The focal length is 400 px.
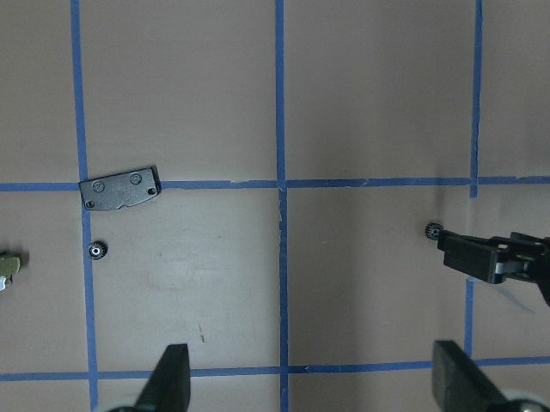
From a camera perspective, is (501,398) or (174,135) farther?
(174,135)

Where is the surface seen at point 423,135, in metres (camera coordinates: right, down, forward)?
(0.182, -0.090, 0.496)

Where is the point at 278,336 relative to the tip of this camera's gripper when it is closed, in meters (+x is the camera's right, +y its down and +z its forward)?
(-0.010, 0.108, 0.350)

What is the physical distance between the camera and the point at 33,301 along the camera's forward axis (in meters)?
0.492

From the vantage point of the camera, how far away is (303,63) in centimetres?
48.2

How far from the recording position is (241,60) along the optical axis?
47.9cm

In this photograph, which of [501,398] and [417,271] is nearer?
[501,398]

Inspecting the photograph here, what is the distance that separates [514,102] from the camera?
1.631ft

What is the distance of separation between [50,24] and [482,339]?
2.178ft

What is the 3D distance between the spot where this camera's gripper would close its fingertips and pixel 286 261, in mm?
342

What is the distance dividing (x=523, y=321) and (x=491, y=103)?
287mm

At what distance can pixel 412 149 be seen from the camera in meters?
0.497

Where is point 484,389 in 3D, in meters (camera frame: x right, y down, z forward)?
(0.058, 0.051, 0.111)

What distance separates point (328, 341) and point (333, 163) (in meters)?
0.228

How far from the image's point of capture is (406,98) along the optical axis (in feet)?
1.612

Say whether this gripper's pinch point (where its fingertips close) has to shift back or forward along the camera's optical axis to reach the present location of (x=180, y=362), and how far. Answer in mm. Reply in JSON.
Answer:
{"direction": "back", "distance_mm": 28}

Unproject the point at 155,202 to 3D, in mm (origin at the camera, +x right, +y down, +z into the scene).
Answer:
(-150, -6, 489)

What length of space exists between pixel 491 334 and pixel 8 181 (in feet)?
2.096

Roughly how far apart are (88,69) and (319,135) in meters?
0.285

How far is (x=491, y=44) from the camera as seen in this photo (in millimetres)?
490

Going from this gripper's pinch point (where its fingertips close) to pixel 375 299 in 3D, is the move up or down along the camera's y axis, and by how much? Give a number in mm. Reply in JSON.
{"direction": "down", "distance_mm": 61}

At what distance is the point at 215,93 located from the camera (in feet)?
1.577

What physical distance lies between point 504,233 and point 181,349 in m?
0.494

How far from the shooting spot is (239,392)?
0.514m
